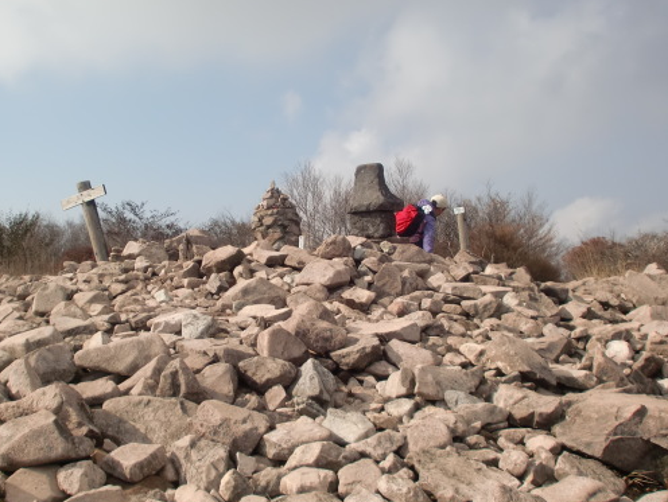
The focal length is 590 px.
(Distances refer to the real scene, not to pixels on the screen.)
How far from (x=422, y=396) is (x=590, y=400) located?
3.27ft

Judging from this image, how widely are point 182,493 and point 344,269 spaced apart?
339 cm

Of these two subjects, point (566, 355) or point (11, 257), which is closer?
point (566, 355)

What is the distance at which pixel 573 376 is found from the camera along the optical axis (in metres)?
4.46

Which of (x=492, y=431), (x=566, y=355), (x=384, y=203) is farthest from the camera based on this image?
(x=384, y=203)

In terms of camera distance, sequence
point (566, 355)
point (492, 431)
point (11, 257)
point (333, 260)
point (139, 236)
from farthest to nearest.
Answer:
point (139, 236), point (11, 257), point (333, 260), point (566, 355), point (492, 431)

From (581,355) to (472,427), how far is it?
2.17 meters

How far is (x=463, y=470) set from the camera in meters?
3.02

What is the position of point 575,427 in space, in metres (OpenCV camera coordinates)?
(1.38, 1.01, 3.53)

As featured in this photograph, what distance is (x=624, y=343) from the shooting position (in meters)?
5.26

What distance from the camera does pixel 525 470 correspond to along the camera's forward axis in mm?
3167

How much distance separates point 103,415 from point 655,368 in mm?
4176

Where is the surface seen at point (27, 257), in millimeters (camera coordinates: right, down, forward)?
(-6844, 154, 12717)

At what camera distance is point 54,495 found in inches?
102

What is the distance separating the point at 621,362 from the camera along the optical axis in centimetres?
509

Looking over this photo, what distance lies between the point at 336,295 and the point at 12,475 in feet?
11.5

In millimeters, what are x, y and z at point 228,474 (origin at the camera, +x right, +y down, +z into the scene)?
(-508, 1069, 2802)

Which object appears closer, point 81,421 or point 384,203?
point 81,421

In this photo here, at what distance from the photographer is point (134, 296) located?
5.91 m

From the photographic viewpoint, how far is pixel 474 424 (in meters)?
3.60

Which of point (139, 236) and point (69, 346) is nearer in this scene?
point (69, 346)

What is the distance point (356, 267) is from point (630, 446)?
3596mm

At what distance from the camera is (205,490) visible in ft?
9.09
